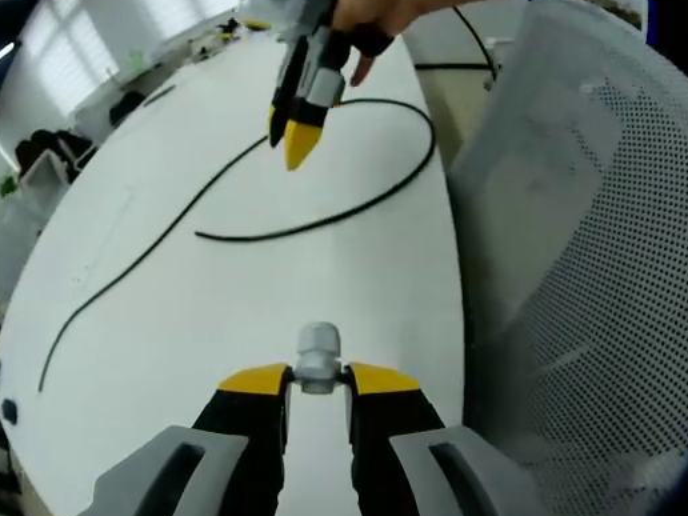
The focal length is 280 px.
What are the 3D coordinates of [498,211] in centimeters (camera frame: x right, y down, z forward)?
(14.4, -4.0, 23.3)

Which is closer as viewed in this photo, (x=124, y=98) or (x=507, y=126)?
(x=507, y=126)

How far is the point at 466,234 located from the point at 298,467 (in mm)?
270

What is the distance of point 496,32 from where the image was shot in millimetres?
1436

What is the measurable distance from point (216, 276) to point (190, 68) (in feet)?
4.331

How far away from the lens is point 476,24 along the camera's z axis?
142.4 centimetres

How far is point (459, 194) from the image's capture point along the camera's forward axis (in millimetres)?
293

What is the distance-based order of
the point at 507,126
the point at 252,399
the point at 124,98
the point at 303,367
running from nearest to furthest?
the point at 252,399, the point at 303,367, the point at 507,126, the point at 124,98

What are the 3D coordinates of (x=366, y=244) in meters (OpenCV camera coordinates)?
(0.022, -0.013, 0.278)

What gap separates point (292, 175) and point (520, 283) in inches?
11.60

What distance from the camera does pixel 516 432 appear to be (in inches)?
6.12

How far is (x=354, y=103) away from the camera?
428 millimetres

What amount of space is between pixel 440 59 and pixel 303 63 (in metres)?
2.328

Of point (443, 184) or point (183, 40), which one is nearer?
point (443, 184)

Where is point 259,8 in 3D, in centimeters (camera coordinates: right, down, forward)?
(-5.7, -18.3, 14.0)

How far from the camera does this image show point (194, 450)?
0.160 ft

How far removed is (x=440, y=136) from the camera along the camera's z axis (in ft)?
4.798

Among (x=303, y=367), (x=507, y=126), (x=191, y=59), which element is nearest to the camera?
(x=303, y=367)

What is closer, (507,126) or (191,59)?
(507,126)

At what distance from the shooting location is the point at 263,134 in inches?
17.06

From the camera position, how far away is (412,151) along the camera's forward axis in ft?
1.106

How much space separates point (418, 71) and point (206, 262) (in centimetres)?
241.5

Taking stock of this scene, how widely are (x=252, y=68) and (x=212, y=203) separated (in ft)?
1.940
